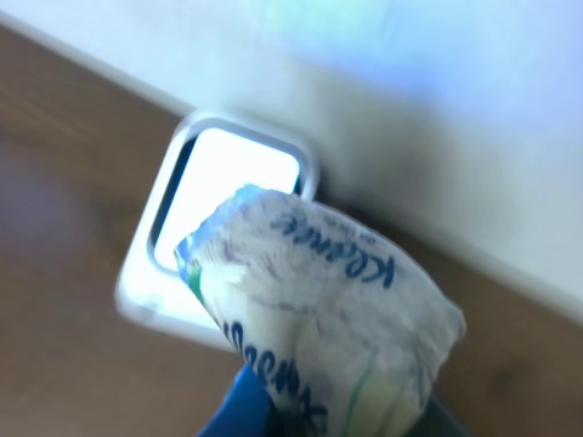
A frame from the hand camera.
the surface at [340, 56] z distance from camera: 22cm
distance camera to the surface at [432, 205]: 30cm
3D distance between the surface at [432, 205] and the surface at [13, 54]: 35cm
depth at the surface at [502, 267]: 34cm
the surface at [340, 56] to the surface at [502, 267] straight line: 24cm
camera depth of the surface at [290, 339]: 7cm
viewer distance to the surface at [13, 54]: 32cm
the surface at [502, 106] range from camera: 20cm
